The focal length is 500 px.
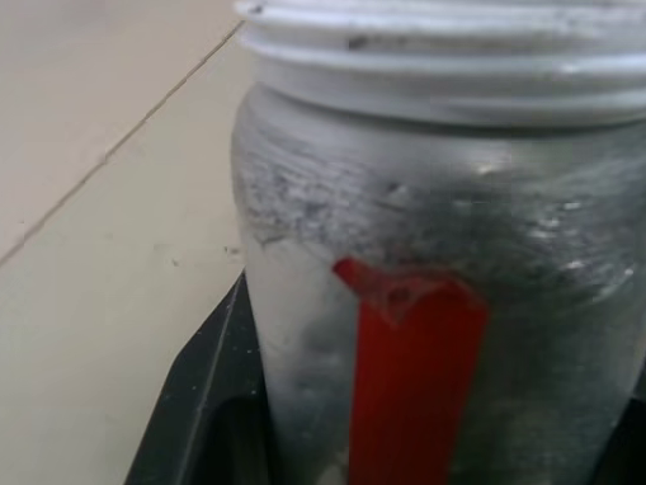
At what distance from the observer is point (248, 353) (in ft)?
0.215

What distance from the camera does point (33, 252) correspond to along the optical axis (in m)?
0.229

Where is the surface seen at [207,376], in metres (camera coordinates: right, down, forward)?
(-0.014, 0.016, 0.063)

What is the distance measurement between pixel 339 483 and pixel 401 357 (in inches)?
0.69

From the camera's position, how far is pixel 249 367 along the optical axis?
0.064m

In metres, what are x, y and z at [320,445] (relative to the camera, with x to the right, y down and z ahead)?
(0.000, 0.024, 0.060)

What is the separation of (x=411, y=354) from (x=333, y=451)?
0.015 m

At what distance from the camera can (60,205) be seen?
245 mm

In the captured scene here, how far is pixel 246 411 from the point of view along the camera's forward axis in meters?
0.061

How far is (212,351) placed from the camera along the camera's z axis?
0.217 ft

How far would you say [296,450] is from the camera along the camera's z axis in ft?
0.205

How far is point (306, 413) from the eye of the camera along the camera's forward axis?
59 mm

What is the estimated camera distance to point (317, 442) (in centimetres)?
6.0

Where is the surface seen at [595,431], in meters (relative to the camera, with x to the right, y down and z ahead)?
(0.032, 0.022, 0.058)
